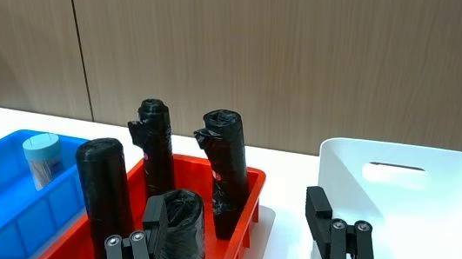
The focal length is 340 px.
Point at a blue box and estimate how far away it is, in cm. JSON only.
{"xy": [27, 215], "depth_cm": 39.2}
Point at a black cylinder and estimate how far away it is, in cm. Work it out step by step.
Pixel: (101, 162)
Endpoints: (86, 211), (130, 205)
Size in the image = √((130 − 86)² + (211 − 205)²) = 44 px
Physical size ≈ 4.3 cm
Distance = focal length × physical size ÷ size in the image = 340 × 4.3 ÷ 44 = 33.2 cm
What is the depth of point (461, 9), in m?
0.48
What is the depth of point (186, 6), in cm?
59.9
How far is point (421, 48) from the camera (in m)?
0.51
